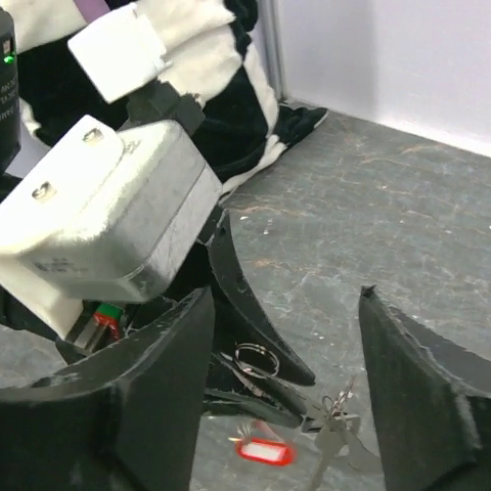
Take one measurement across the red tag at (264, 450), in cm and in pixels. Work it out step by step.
Physical size ≈ 5.1 cm
Edges: (236, 446), (294, 456)
Size in pixels = sqrt((294 - 236)^2 + (456 - 446)^2) = 59 px
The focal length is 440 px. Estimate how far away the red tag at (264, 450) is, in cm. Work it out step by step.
Depth = focal length * physical size / size in pixels = 440 * 5.1 / 59 = 38.0 cm
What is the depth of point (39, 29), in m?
0.421
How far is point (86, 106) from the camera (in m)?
0.495
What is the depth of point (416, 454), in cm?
8.9
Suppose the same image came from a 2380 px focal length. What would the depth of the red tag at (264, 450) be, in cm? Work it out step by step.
Depth = focal length * physical size / size in pixels = 2380 * 5.1 / 59 = 205.7 cm
